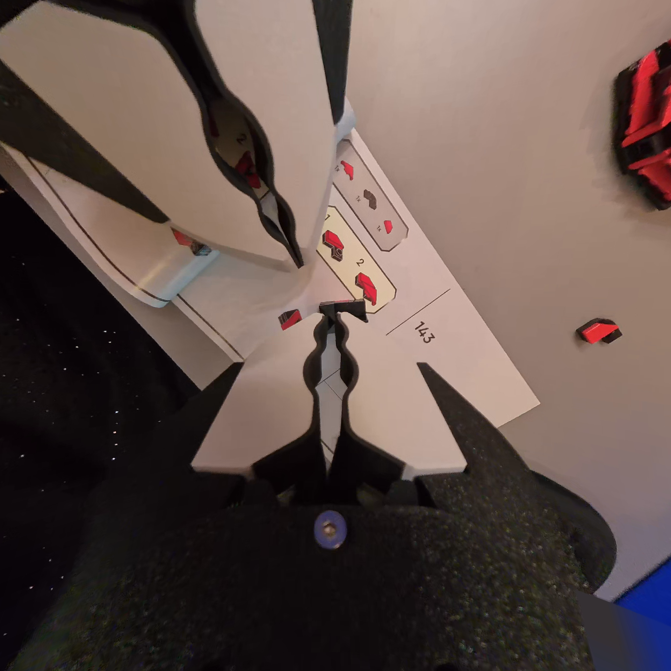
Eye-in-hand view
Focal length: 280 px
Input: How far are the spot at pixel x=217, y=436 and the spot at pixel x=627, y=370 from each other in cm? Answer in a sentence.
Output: The real-world distance between the spot at pixel x=217, y=436 and the spot at pixel x=627, y=370 is approximately 21.6 centimeters.
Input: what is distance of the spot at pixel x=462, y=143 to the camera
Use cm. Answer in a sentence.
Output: The depth at the spot at pixel x=462, y=143 is 13.0 centimeters.
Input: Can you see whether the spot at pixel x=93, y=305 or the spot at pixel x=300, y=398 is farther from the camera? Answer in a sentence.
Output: Seen from the camera, of the spot at pixel x=93, y=305 and the spot at pixel x=300, y=398 the further one is the spot at pixel x=93, y=305.
